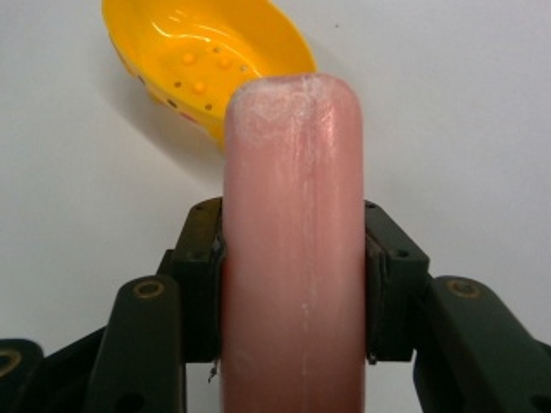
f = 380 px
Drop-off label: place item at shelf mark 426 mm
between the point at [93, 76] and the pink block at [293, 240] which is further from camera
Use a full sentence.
Between the point at [93, 76] and the pink block at [293, 240], the more distant from the lens is the point at [93, 76].
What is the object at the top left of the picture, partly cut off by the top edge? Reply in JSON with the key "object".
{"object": "shallow dish with small holes"}
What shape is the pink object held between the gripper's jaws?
It is a long, rectangular bar with rounded corners.
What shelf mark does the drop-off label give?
The label gives a shelf mark of 426 mm.
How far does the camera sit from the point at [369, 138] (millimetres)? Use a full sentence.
Relative to the camera, the point at [369, 138] sits at a depth of 227 millimeters.
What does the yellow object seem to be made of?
Shiny plastic
